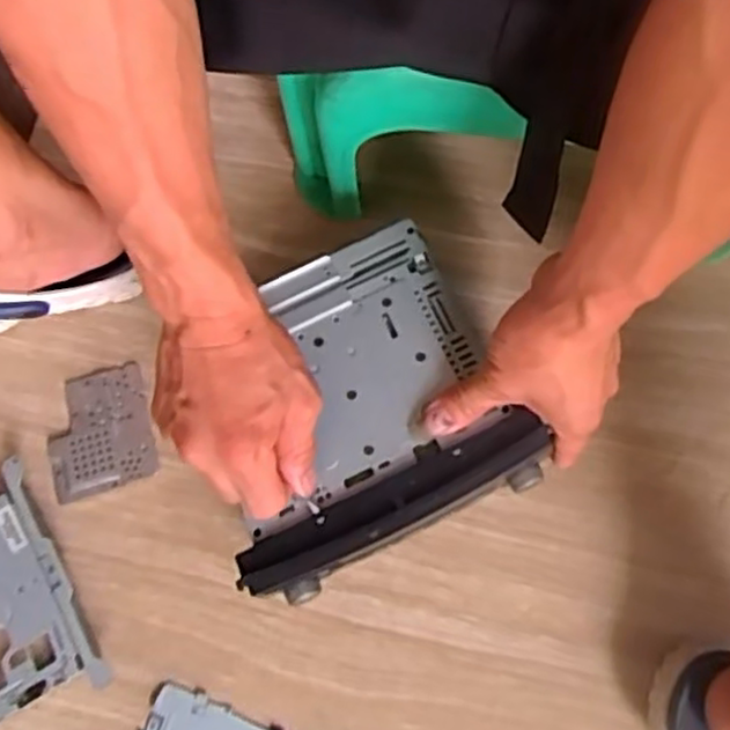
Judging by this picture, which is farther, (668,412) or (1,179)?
(668,412)

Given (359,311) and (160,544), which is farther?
(160,544)

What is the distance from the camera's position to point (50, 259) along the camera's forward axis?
1.909 feet

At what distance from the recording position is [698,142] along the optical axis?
10.33 inches

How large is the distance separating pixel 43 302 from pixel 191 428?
9.11 inches

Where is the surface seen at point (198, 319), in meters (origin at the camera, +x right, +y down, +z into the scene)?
(-0.087, -0.025, 0.434)

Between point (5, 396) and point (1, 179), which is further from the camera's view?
point (5, 396)

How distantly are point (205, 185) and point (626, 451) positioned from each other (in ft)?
1.182

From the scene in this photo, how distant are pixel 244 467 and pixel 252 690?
0.725ft

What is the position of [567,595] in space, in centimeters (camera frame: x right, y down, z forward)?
(14.0, 15.7, 57.5)

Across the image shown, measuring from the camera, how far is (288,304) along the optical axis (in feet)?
1.738

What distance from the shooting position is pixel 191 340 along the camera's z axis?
441 millimetres

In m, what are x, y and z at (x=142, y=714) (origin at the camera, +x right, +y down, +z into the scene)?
(-0.148, 0.233, 0.588)

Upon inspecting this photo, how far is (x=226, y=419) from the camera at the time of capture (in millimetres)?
436

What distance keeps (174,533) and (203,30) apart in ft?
1.221

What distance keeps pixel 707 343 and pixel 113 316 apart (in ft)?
1.514

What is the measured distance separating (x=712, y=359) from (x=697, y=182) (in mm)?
358

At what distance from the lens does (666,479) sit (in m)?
0.584

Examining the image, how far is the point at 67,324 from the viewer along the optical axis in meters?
0.667

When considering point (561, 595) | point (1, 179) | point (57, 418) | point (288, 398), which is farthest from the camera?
point (57, 418)

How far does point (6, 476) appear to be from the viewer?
604 mm

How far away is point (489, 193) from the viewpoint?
623mm

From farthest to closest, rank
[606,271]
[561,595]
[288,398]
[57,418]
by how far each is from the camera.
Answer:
[57,418] > [561,595] > [288,398] > [606,271]
